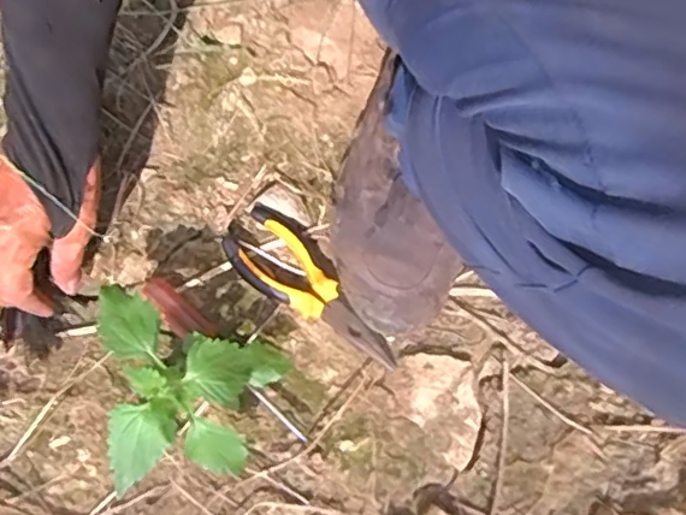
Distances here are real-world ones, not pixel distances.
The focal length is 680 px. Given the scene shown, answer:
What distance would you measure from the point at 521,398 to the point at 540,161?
357mm

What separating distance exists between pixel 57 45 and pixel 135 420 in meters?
0.226

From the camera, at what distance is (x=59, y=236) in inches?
17.85

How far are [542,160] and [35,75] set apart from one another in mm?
327

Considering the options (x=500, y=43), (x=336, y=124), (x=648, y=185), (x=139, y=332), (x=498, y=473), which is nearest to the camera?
(x=648, y=185)

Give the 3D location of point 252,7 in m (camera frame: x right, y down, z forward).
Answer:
(-0.082, -0.225, 0.608)

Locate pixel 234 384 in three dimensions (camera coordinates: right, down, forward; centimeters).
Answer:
(-6.7, 7.8, 41.7)

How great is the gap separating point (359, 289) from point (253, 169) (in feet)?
0.457

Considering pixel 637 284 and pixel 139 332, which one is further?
pixel 139 332

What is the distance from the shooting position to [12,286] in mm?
442

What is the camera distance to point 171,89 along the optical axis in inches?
22.88

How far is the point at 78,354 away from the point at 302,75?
11.44 inches

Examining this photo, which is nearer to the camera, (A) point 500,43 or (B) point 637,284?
(B) point 637,284

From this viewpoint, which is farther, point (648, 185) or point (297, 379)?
point (297, 379)

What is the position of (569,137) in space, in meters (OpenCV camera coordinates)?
(0.060, -0.032, 0.179)

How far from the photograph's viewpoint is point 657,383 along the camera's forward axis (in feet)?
0.584

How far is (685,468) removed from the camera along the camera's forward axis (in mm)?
485

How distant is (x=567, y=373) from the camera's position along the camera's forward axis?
0.511m

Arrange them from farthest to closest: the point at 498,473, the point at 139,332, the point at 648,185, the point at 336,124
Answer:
the point at 336,124
the point at 498,473
the point at 139,332
the point at 648,185

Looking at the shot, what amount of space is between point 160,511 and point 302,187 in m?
0.268

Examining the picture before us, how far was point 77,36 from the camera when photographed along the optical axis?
0.401m

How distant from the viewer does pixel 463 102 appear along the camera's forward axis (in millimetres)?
230

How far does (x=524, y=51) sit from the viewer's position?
19.6 cm
